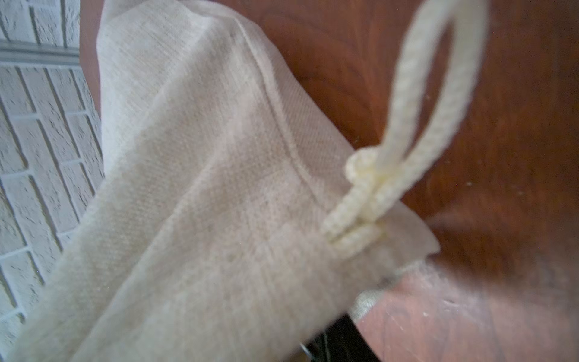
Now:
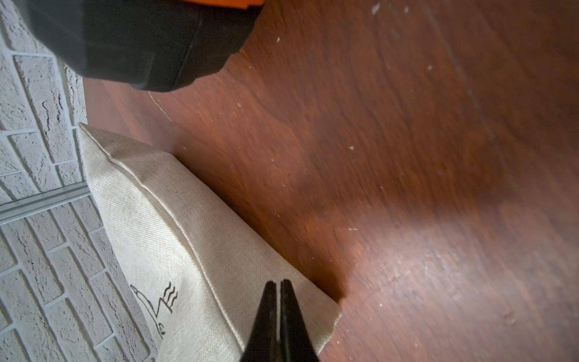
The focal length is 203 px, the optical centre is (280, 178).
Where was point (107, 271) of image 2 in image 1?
[81, 161]
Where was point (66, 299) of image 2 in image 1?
[30, 176]
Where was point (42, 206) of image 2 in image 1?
[8, 59]
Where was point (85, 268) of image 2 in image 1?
[56, 151]
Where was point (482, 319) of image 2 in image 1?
out of view
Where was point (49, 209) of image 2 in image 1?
[17, 66]
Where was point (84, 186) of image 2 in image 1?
[66, 55]
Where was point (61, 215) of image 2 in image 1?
[32, 79]
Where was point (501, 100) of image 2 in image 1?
out of view
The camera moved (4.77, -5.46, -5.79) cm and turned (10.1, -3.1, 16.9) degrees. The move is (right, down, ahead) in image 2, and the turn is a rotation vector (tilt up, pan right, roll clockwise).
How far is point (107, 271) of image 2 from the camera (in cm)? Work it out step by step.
Same point in image 1: (81, 161)
Lens distortion: small, but non-square pixels can throw off triangulation
Depth by eye ≈ 61.7 cm
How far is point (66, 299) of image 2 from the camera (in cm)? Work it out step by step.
Same point in image 1: (30, 176)
Lens distortion: small, but non-square pixels can throw off triangulation
Depth by eye ≈ 54.7 cm
